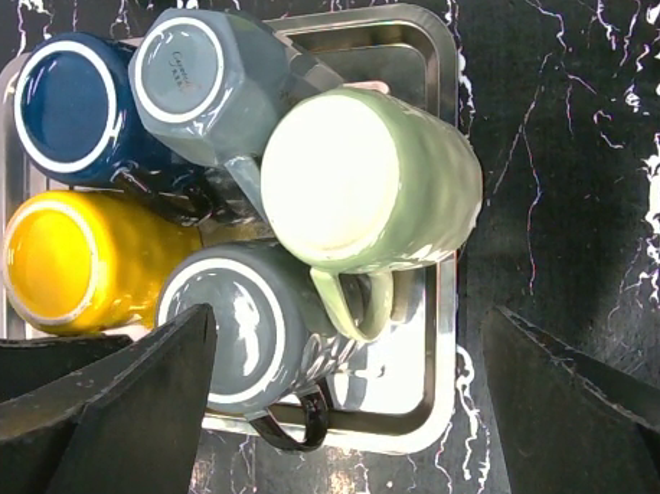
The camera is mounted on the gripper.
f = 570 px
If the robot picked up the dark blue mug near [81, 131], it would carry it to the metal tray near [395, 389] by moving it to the right in the frame.
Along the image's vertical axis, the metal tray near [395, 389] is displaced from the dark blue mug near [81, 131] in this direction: down.
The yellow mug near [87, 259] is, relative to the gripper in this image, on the left.
